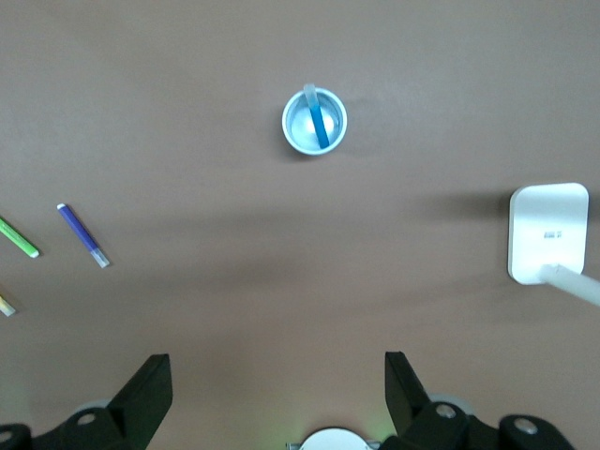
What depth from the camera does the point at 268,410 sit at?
70.8cm

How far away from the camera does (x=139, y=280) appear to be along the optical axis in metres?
0.67

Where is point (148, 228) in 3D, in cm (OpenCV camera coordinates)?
(-27.3, 0.3, 64.3)

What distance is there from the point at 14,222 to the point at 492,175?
2.769ft

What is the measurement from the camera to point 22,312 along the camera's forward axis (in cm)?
68.9

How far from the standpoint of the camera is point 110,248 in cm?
65.5

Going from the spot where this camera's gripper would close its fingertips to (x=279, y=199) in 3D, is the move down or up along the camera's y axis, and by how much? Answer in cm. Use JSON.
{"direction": "up", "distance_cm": 10.6}

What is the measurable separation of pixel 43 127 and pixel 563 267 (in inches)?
35.37

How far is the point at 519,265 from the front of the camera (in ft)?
2.01

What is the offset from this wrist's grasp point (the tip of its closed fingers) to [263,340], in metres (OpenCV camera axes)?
(-0.061, 0.154, 0.514)

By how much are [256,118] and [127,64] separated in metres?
0.23

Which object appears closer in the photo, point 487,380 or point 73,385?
point 487,380

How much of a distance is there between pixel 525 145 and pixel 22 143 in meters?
0.85

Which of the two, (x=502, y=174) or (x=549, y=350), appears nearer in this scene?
(x=502, y=174)

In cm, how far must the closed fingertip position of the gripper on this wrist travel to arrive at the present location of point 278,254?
48.0

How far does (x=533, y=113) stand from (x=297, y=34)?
1.307 feet

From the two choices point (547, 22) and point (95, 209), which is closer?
point (547, 22)

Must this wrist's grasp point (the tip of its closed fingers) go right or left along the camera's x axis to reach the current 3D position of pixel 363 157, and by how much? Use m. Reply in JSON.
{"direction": "right", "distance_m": 0.112}

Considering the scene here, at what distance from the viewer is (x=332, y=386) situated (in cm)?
69.1

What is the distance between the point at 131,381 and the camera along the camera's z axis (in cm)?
12.5

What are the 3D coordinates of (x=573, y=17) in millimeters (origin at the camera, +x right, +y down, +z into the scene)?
(411, -317, 546)

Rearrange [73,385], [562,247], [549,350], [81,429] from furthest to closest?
[73,385]
[549,350]
[562,247]
[81,429]

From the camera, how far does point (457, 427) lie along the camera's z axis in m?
0.10

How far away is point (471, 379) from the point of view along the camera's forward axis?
67.5 centimetres

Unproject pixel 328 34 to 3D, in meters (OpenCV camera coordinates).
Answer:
(0.041, -0.302, 0.567)

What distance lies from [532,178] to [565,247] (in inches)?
5.02

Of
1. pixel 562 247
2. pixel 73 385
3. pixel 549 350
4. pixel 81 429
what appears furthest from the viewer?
pixel 73 385
